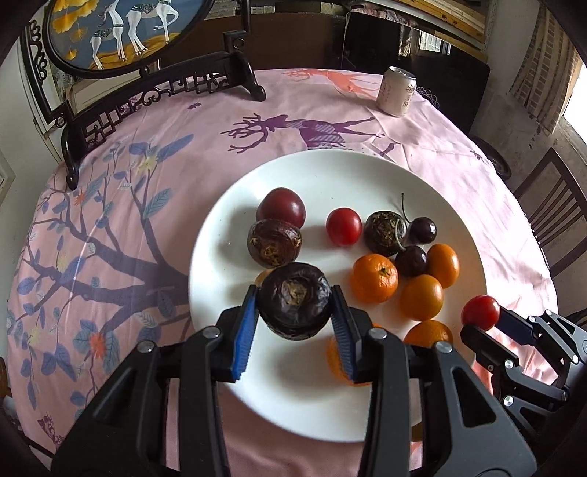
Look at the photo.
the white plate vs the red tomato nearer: The red tomato.
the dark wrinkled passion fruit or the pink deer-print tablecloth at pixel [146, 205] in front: The dark wrinkled passion fruit.
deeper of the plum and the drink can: The drink can.
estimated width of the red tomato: 3.1 centimeters.
